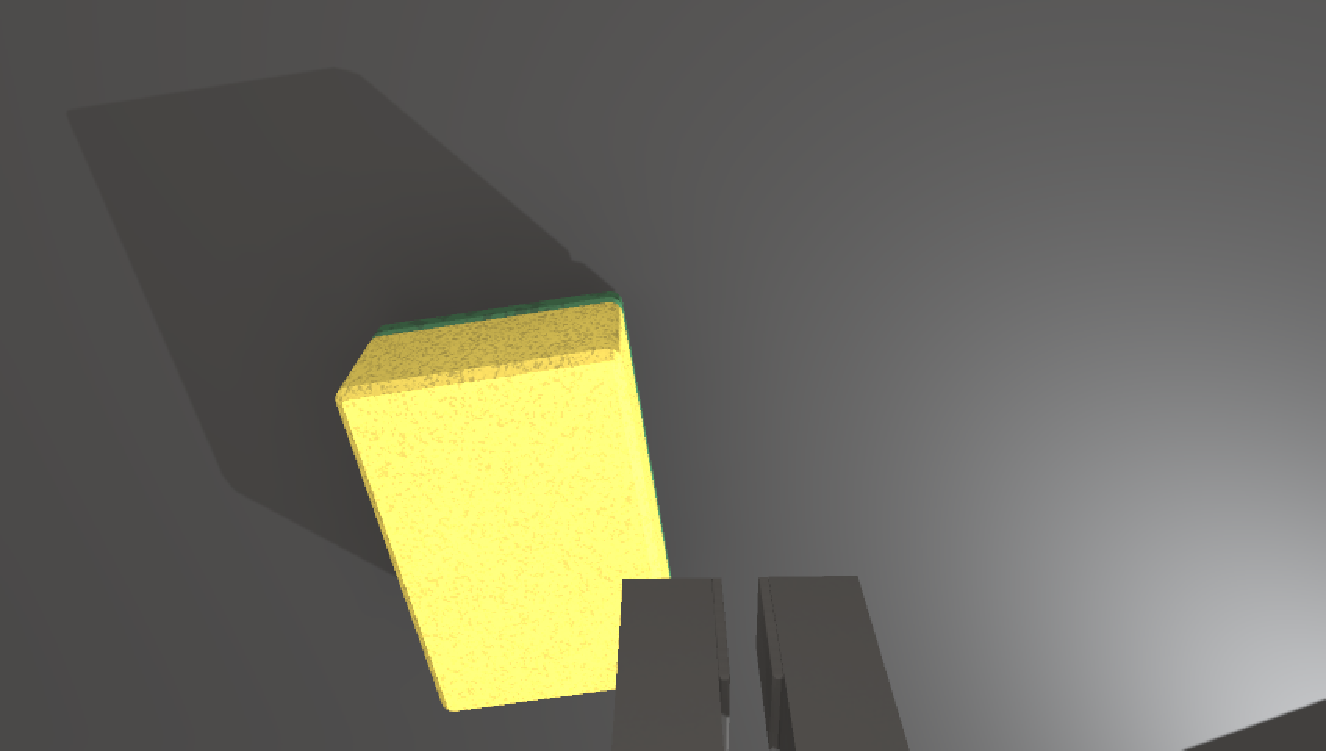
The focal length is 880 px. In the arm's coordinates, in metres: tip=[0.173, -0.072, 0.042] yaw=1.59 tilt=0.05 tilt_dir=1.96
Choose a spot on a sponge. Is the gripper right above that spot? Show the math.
Sponge: pixel (510, 490)
Where the gripper would land: (698, 377)
Error right in the image ≈ -0.043 m
Error up in the image ≈ -0.007 m
Image right, in the arm's axes = (cos(yaw), sin(yaw)) = (cos(1.59), sin(1.59)) = (-0.019, 1.000)
Image up, in the arm's axes = (-sin(yaw), cos(yaw)) = (-1.000, -0.019)
Move = error right · image right + error up · image up = -0.043 · (-0.019, 1.000) + (-0.007) · (-1.000, -0.019) = (0.008, -0.043) m
New position = tip + move = (0.173, -0.072) + (0.008, -0.043) = (0.181, -0.115) m
Length of the move = √(0.008² + (-0.043)²) = 0.044 m
Lined up (within 0.02 m)? 0.044 ≥ 0.02, so no
